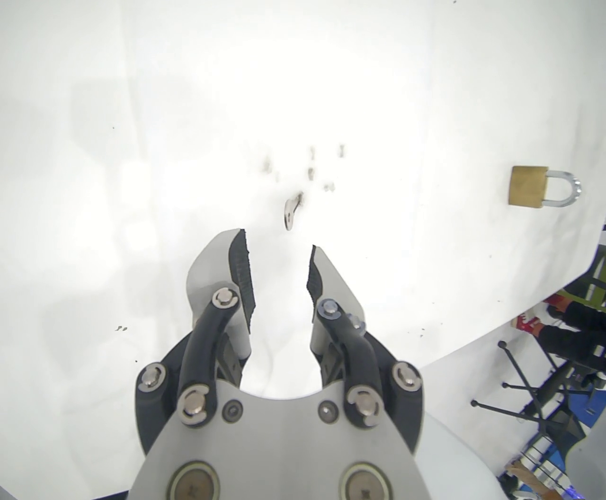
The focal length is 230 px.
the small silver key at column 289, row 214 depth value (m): 0.16
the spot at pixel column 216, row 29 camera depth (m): 0.11
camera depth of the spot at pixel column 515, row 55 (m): 0.19
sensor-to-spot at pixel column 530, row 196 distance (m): 0.23
